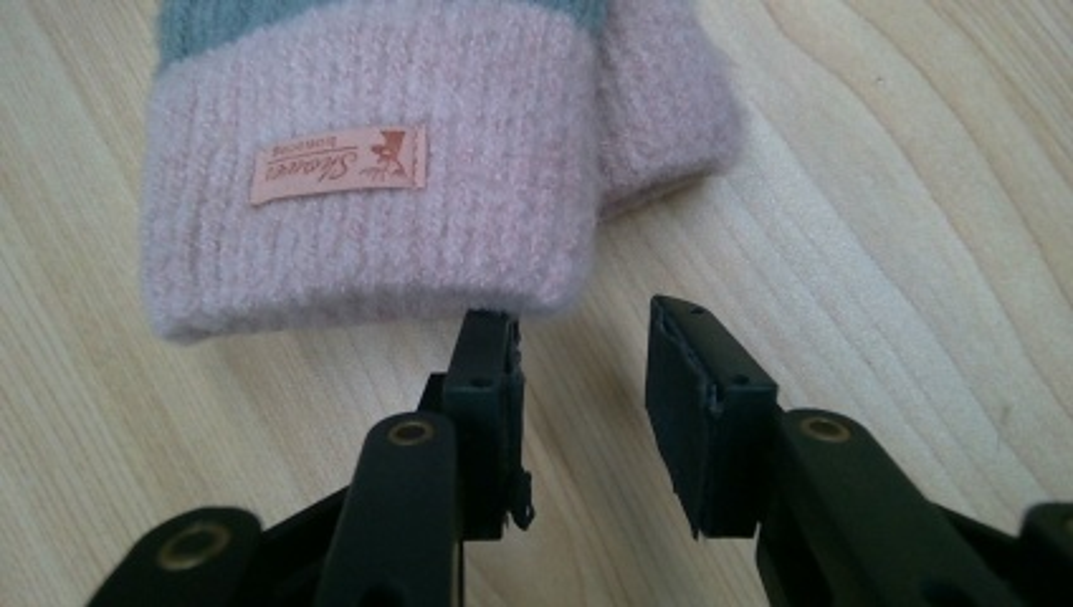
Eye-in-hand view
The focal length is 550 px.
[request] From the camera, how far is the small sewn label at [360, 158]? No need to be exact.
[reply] around 8 cm
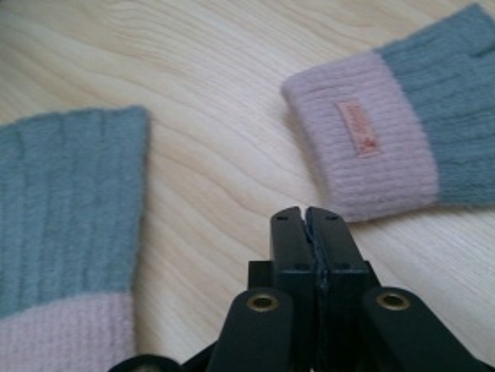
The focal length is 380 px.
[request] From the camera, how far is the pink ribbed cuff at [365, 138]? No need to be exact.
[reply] around 18 cm
